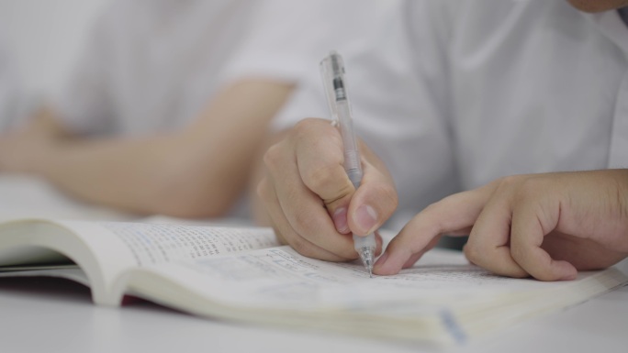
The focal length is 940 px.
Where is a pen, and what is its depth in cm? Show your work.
Pixel: (348, 141)
Edge pixels: (331, 51), (372, 275)
Size in pixels = √((372 - 331)² + (275 - 51)²) = 228 px
True size ≈ 14.0 cm
Distance = focal length × true size / size in pixels = 940 × 14.0 / 228 = 57.7 cm
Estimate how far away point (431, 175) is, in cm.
82.3
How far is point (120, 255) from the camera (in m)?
0.485
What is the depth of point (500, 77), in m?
0.723
